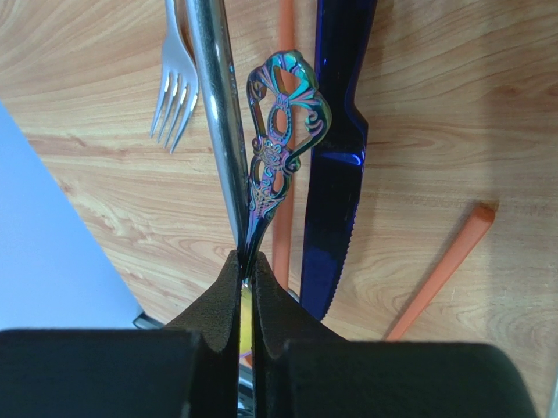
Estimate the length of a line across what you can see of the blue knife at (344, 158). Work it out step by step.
True span ≈ 2.0 cm
Endpoints: (312, 157), (364, 160)
Span in pixels = √((364 − 312)² + (160 − 157)²) = 52 px
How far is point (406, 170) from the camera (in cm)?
14.1
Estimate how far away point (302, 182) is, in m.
0.177
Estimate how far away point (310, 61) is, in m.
0.137
